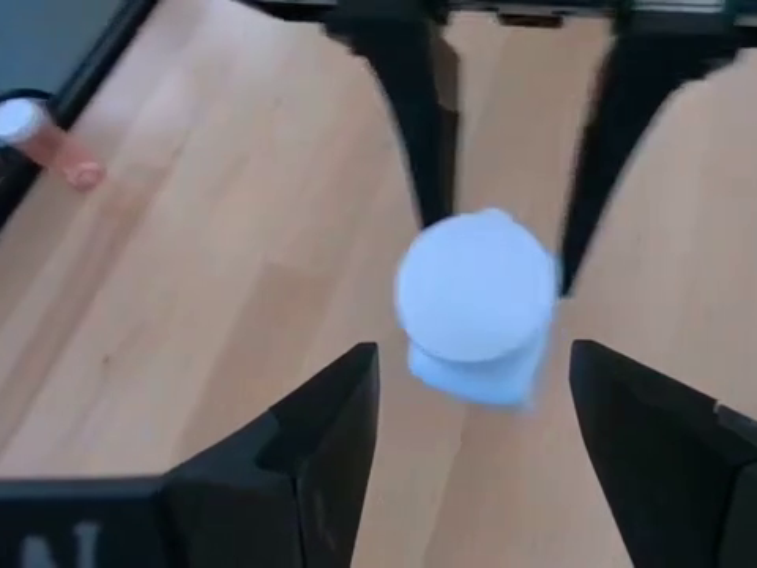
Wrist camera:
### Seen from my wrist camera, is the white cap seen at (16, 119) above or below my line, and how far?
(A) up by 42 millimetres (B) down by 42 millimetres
(A) up by 42 millimetres

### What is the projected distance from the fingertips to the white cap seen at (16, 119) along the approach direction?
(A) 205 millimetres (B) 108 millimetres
(A) 205 millimetres

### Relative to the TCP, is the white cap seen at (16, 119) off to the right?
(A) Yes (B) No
(B) No

